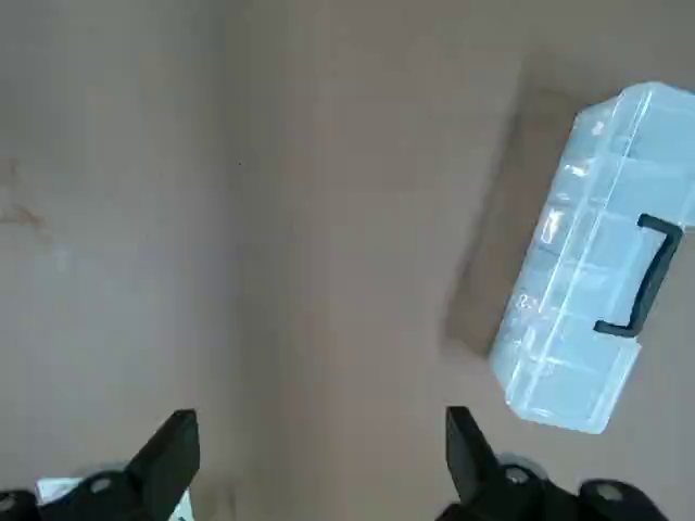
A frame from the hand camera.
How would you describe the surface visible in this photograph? It is a plain, smooth, greyish-beige surface with a small brownish mark at the left.
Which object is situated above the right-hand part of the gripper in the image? A translucent plastic box
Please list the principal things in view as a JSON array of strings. ["translucent plastic box with dark handle", "left black gripper finger", "right black gripper finger", "partly hidden white item"]
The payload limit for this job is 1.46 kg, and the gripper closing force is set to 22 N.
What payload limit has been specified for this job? 1.46 kg
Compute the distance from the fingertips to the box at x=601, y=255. 42.3 cm
